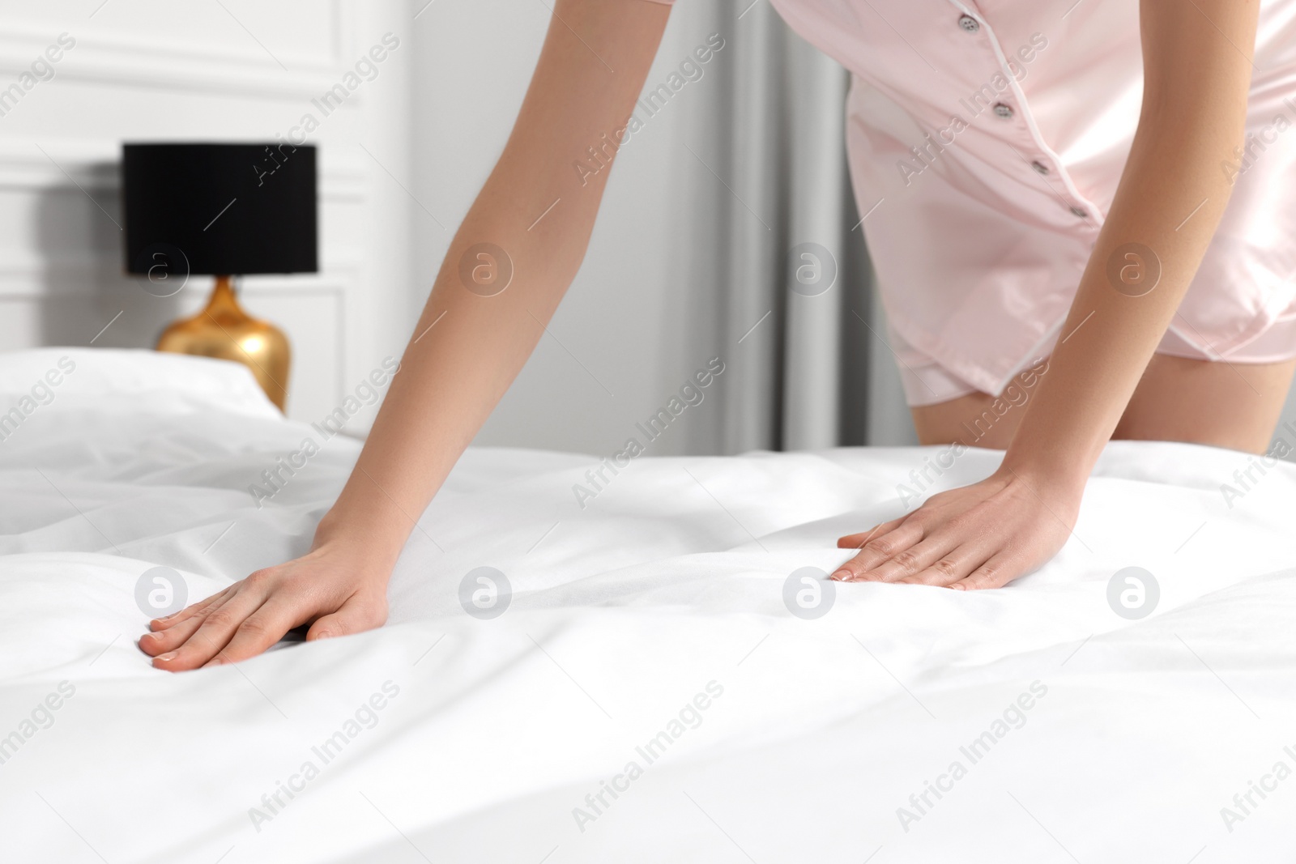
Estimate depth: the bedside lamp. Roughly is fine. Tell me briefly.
Depth: 2.5 m.
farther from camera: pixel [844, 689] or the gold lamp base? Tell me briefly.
Farther: the gold lamp base
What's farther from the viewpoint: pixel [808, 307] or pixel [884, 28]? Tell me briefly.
Pixel [808, 307] lies farther out.
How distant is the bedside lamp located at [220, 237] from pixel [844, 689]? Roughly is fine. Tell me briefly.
Straight line: 1.7 m.
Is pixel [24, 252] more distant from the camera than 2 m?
Yes
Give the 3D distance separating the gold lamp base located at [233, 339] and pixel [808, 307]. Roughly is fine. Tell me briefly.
Roughly 1.0 m in a straight line.
